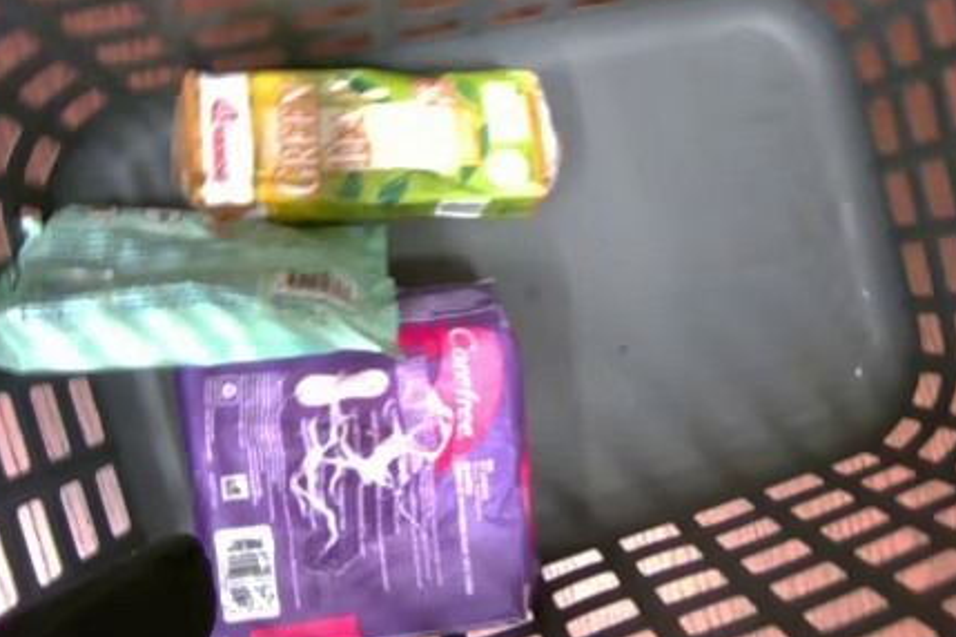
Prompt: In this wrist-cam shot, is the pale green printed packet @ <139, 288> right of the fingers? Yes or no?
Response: No

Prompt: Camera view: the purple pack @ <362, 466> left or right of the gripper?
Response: That's left.

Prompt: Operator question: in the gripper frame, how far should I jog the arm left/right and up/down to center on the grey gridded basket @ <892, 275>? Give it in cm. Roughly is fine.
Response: It's 16 cm to the right and 7 cm down in the gripper's frame.

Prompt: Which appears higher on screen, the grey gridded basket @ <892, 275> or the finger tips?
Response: The grey gridded basket @ <892, 275> is higher in the shot.

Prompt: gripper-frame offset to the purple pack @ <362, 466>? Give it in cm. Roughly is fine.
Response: The hand-frame displacement from the fingertips to the purple pack @ <362, 466> is 8 cm to the left, 8 cm down and 13 cm forward.

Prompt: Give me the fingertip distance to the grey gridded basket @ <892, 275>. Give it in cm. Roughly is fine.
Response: Estimated at 31 cm.

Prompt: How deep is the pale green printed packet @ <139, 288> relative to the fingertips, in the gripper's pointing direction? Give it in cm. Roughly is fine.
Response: About 14 cm.

